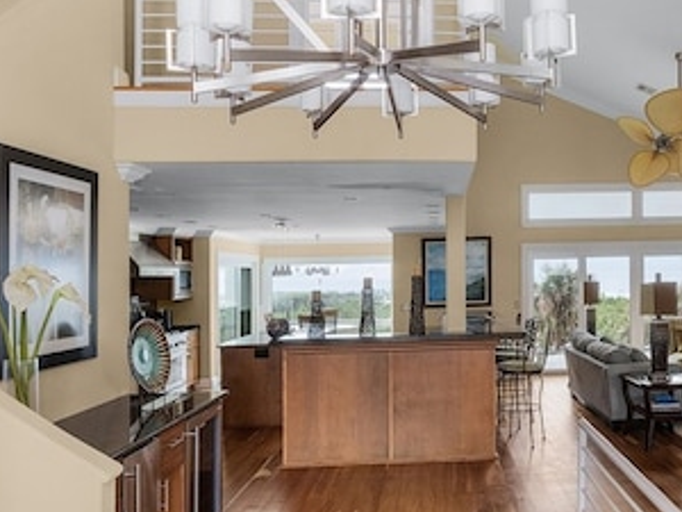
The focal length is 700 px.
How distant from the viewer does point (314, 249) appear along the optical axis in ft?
44.1

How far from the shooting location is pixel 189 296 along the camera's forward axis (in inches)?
427

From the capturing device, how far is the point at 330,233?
11.6 m

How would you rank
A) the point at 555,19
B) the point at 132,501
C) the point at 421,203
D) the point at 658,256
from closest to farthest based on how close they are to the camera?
the point at 555,19 → the point at 132,501 → the point at 421,203 → the point at 658,256

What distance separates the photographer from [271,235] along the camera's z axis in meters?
11.9

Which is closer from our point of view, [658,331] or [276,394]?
[658,331]

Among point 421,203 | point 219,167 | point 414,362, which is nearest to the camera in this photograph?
point 219,167

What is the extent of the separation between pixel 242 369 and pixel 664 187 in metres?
6.61

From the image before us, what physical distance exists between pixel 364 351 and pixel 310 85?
3525mm

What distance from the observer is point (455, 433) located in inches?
218

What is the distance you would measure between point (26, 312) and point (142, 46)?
6.87 feet

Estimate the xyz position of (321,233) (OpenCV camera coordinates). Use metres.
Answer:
(-0.25, -0.36, 11.56)

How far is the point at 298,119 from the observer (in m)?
4.54

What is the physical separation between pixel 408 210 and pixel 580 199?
370 cm

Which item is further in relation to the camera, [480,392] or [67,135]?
[480,392]

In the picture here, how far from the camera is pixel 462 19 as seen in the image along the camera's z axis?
204 cm

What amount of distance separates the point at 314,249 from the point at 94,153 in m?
9.24

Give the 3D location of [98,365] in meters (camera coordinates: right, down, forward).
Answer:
(-1.32, 0.62, 4.24)

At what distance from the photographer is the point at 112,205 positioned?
4445 millimetres

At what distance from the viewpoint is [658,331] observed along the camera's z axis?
18.0 feet

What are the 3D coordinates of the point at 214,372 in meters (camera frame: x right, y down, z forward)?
(-1.74, 1.68, 10.56)

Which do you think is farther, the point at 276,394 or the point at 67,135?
the point at 276,394

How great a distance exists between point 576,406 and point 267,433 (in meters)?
3.41
